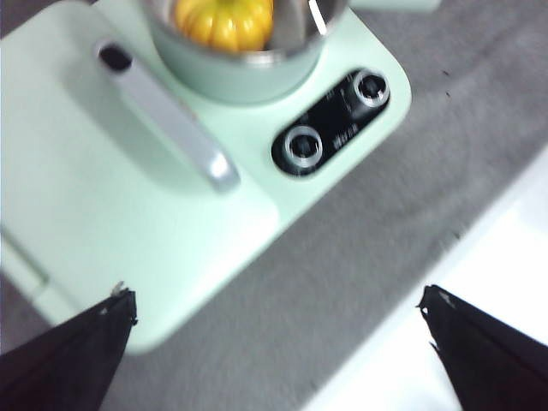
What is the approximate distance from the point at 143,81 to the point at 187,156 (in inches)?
2.34

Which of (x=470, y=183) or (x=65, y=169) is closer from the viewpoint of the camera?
(x=65, y=169)

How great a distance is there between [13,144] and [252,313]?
0.25m

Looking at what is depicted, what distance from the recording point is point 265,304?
389 mm

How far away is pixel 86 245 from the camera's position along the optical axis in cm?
28.9

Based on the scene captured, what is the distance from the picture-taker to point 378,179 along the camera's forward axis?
1.384 ft

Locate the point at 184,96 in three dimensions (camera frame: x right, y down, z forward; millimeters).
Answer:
(-85, -98, 347)

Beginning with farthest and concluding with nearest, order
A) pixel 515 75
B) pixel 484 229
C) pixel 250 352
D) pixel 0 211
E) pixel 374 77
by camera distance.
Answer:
pixel 515 75 → pixel 484 229 → pixel 250 352 → pixel 374 77 → pixel 0 211

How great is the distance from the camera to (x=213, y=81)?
1.010 feet

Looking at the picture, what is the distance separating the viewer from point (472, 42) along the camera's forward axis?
45.7cm

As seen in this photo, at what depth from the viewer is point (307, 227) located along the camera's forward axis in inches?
15.93

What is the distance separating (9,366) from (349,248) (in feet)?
1.16

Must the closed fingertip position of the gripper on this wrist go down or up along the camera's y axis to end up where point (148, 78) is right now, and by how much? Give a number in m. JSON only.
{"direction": "up", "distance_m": 0.118}

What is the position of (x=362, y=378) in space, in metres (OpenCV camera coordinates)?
(0.083, 0.174, 0.392)

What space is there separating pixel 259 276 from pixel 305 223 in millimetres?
72

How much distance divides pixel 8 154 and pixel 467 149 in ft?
1.44

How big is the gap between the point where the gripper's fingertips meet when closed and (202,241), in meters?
0.19

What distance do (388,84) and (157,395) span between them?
0.36 metres

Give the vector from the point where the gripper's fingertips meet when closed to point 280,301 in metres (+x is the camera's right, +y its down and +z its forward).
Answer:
(-0.001, 0.067, 0.268)

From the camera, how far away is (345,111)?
1.190 feet

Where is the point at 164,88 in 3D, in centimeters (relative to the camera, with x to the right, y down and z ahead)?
(-8.1, -8.3, 27.4)

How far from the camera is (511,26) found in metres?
0.47

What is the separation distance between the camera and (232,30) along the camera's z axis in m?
0.30

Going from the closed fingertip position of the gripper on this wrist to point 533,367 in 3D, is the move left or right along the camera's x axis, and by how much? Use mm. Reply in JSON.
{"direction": "right", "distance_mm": 48}

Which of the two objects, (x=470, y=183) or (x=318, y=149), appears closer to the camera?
(x=318, y=149)

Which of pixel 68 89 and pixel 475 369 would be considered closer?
pixel 475 369

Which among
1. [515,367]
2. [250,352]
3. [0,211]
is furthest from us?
[250,352]
